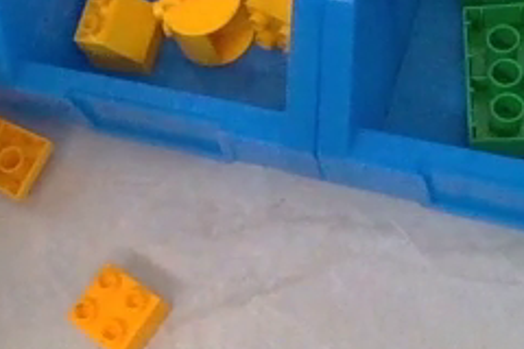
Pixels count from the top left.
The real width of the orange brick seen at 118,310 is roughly 3.5 cm.
